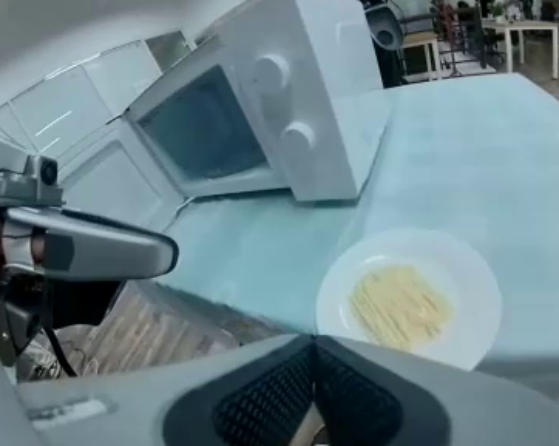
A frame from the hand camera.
Depth estimate for the spot at <493, 182>, please. In meters, please.
Answer: Approximately 0.214 m.
Depth estimate for the spot at <474, 170>, please. In meters, please.
Answer: Approximately 0.243 m.
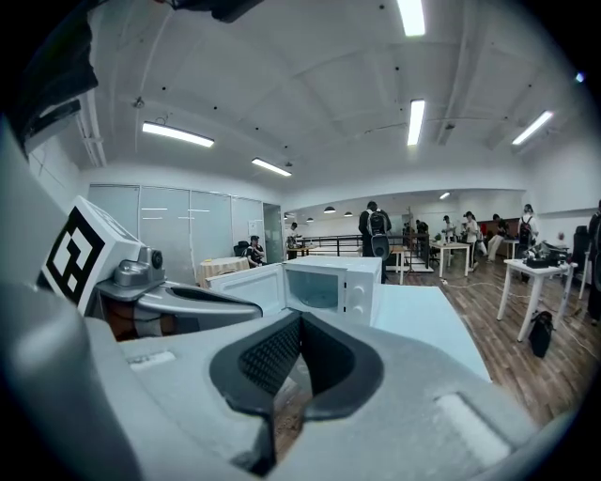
Depth estimate for the spot at <343, 111>, please. In meters, please.
Answer: Approximately 2.276 m.
Depth estimate for the spot at <263, 193>, please. In meters, please.
Answer: Approximately 4.437 m.
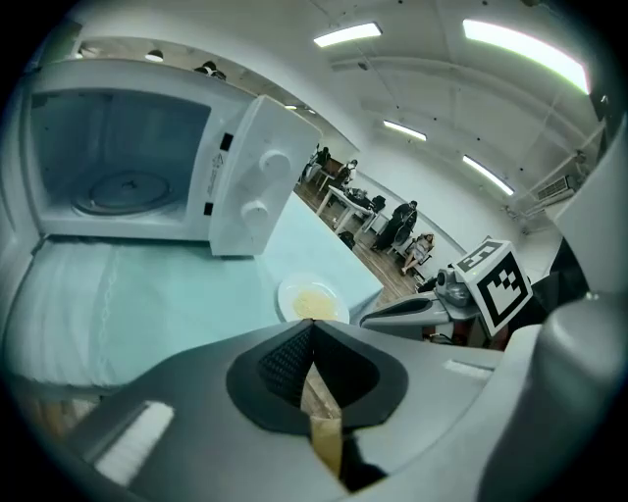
Depth estimate for the spot at <434, 267>, please. In meters, please.
Answer: Approximately 3.489 m.
Depth estimate for the spot at <398, 265>, please. In meters, please.
Answer: Approximately 3.543 m.
